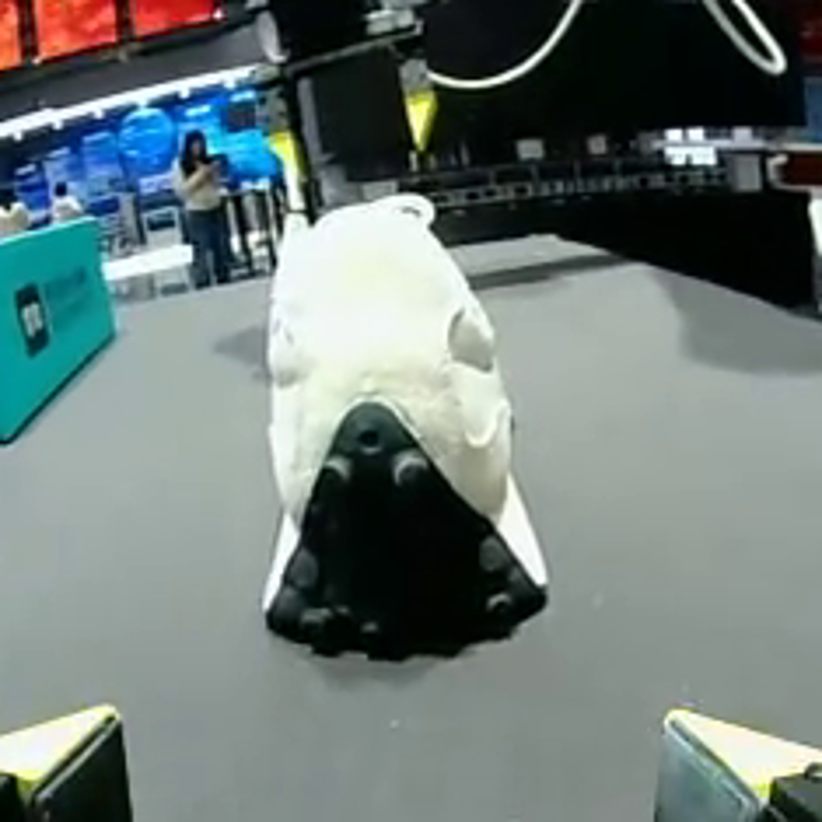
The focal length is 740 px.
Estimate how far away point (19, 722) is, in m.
0.20
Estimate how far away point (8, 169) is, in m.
4.34
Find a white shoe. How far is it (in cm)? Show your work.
Location: (407, 550)
Opposite edges: (404, 197), (404, 652)
Span in pixels = 652 - 197 = 455 px
Actual span ≈ 13.4 cm
Distance from the camera = focal length · actual span / span in pixels = 740 · 13.4 / 455 = 21.8 cm
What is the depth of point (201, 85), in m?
4.59
